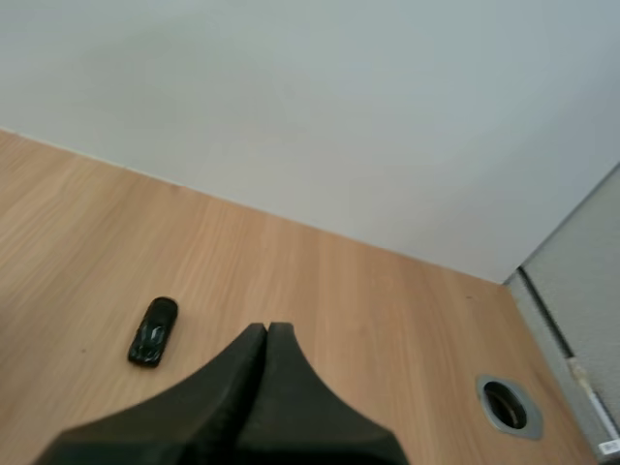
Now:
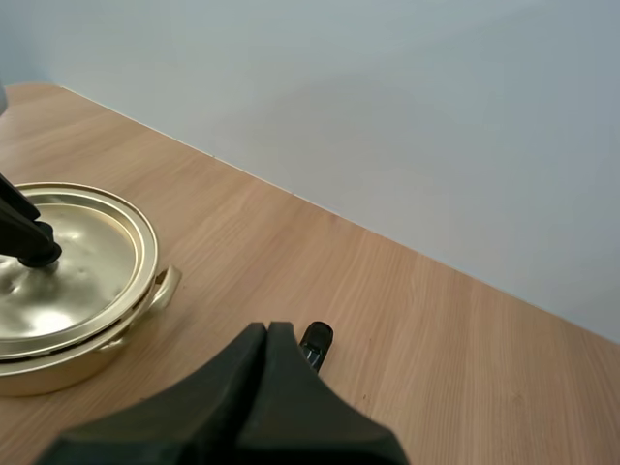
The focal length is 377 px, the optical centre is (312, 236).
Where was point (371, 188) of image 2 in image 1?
[208, 152]
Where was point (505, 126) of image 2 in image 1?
[322, 79]
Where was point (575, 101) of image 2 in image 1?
[377, 53]
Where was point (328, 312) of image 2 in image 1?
[174, 285]
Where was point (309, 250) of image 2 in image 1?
[148, 225]
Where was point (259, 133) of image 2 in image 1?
[68, 101]
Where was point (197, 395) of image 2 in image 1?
on the gripper
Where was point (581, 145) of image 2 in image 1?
[389, 94]
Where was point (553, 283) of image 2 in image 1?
[388, 223]
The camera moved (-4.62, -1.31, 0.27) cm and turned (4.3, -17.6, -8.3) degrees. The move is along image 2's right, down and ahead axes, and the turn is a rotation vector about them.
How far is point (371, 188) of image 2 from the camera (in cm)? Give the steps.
Match in image 1: (208, 152)
Lens distortion: small
With the camera's turn undone = (208, 152) rotated by (-4.3, 17.6, 8.3) degrees = (337, 178)
Parallax in x = 337 - 371 = -34 px
Pixels from centre = 337 - 312 = 25 px
Depth = (focal length * move right - pixels from centre * move ahead) / parallax = (377 * (-4.62) - 25 * 0.27) / (-34) = (-1741.74 - 6.75) / (-34) = -1748.49 / (-34) = 51.4 cm
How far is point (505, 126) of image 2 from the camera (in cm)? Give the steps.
Match in image 1: (322, 79)
Lens distortion: small
With the camera's turn undone = (322, 79) rotated by (-4.3, 17.6, 8.3) degrees = (462, 114)
Parallax in x = 462 - 505 = -43 px
Pixels from centre = 462 - 312 = 150 px
Depth = (focal length * move right - pixels from centre * move ahead) / parallax = (377 * (-4.62) - 150 * 0.27) / (-43) = (-1741.74 - 40.5) / (-43) = -1782.24 / (-43) = 41.4 cm
